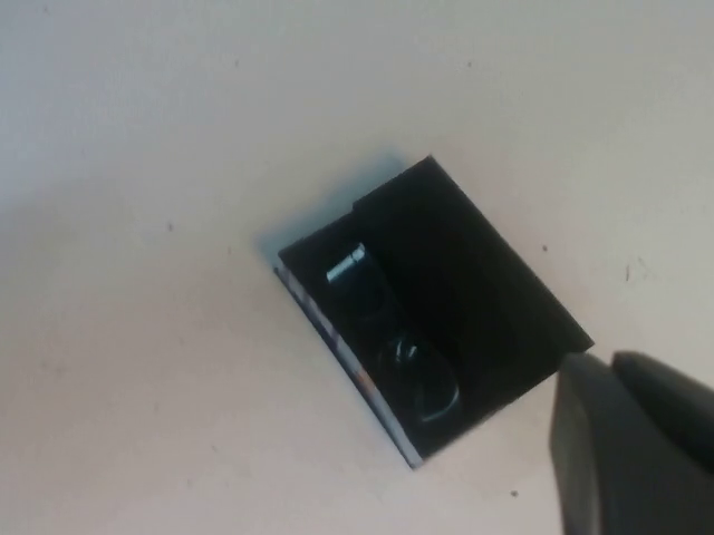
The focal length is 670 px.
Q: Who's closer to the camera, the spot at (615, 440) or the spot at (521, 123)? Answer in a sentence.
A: Between the spot at (521, 123) and the spot at (615, 440), the nearer to the camera turns out to be the spot at (615, 440).
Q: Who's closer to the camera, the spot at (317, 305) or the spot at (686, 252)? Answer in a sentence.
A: Between the spot at (686, 252) and the spot at (317, 305), the nearer to the camera turns out to be the spot at (317, 305).
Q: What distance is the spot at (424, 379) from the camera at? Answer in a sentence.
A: The distance from the camera to the spot at (424, 379) is 15.8 inches.
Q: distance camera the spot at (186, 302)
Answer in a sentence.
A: The distance from the camera to the spot at (186, 302) is 17.8 inches.
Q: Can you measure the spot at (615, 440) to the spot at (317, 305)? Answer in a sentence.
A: The spot at (615, 440) and the spot at (317, 305) sit about 13.7 inches from each other.
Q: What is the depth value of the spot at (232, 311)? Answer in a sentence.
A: The spot at (232, 311) appears at a camera distance of 17.8 inches.
